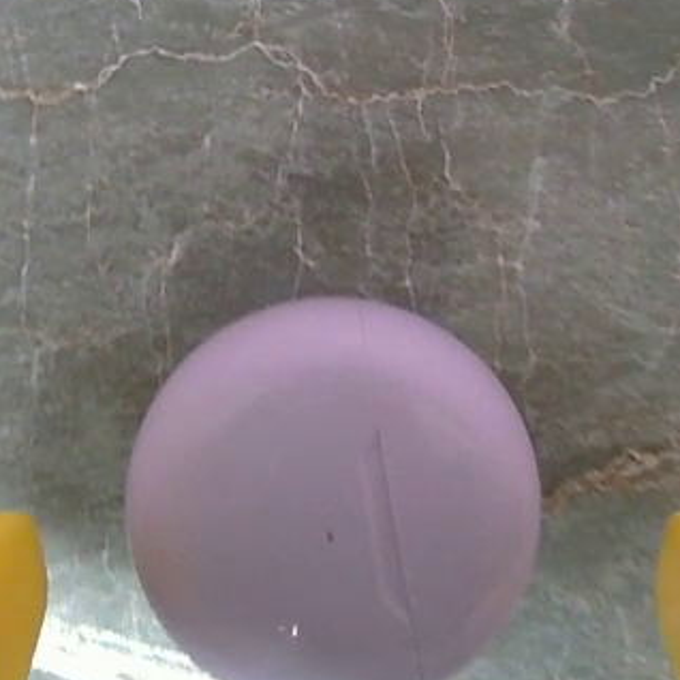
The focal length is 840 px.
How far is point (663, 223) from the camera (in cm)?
11.1
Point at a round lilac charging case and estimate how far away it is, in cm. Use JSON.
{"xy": [334, 503], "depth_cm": 8.7}
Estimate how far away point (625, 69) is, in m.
0.11
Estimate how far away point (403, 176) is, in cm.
11.1
